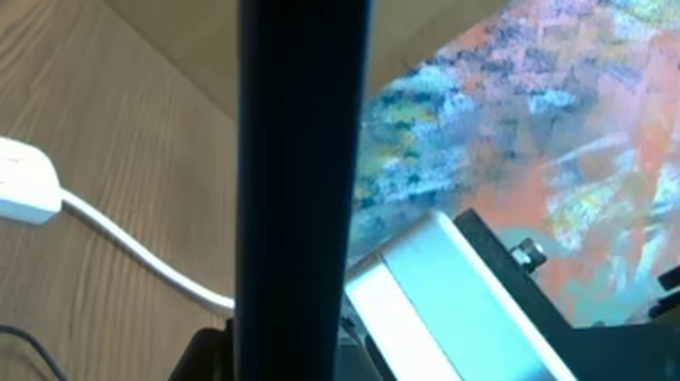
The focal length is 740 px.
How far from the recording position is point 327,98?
0.056 meters

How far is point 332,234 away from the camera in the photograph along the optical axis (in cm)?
6.2

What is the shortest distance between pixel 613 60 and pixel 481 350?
1043mm

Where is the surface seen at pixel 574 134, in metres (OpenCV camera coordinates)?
(0.349, -0.087, 1.158)

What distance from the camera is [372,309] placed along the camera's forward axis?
0.439 feet

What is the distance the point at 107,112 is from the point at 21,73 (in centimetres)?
11.4

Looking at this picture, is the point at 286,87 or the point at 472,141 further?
the point at 472,141

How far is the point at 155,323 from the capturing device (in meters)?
0.656

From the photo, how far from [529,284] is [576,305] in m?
1.330

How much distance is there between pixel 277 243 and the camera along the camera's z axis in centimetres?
6.2

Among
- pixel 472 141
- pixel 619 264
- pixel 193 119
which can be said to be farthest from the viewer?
pixel 619 264

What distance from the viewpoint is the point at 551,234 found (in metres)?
1.281

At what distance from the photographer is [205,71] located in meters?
0.983

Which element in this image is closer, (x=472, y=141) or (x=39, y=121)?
(x=39, y=121)

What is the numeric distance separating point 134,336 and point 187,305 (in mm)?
93

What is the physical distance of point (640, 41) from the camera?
1.067 metres

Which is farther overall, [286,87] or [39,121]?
[39,121]

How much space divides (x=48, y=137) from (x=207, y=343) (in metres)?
0.628

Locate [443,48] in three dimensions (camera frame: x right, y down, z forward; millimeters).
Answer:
(140, -197, 1026)

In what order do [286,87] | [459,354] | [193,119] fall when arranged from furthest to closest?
[193,119], [459,354], [286,87]

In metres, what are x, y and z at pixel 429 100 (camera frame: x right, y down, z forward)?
(0.126, -0.131, 1.080)

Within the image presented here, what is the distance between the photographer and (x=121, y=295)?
0.634 metres

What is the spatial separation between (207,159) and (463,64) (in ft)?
1.282
